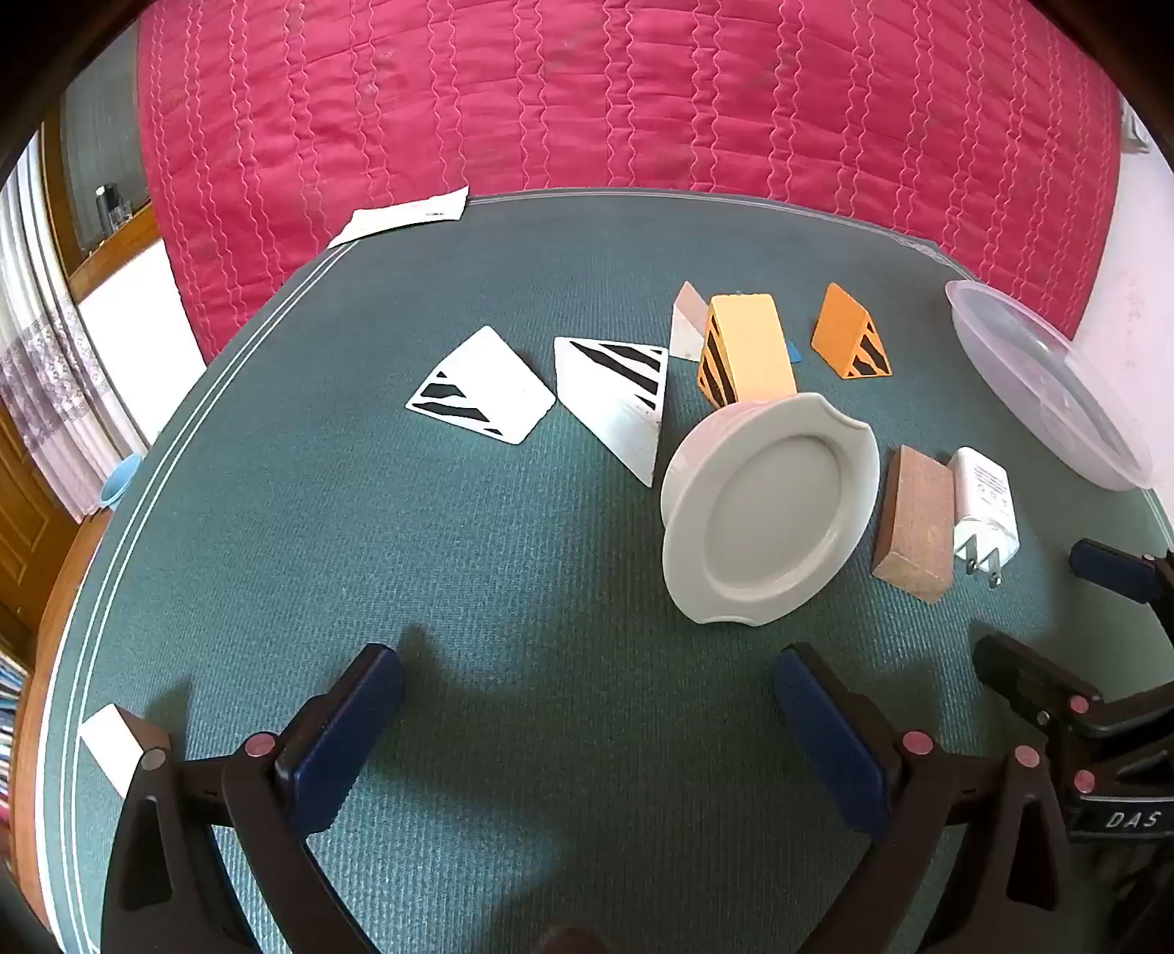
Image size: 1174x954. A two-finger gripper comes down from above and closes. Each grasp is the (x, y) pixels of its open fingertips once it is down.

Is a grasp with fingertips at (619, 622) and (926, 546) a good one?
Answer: No

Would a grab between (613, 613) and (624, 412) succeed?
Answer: No

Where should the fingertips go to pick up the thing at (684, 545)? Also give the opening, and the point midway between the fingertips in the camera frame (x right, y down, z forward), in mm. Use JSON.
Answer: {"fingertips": [[609, 547], [890, 484]], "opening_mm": 86, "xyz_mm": [46, -1, 105]}

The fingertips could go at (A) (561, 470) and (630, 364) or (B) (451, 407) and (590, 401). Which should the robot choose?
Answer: A

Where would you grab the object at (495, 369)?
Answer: [[599, 475], [668, 385]]

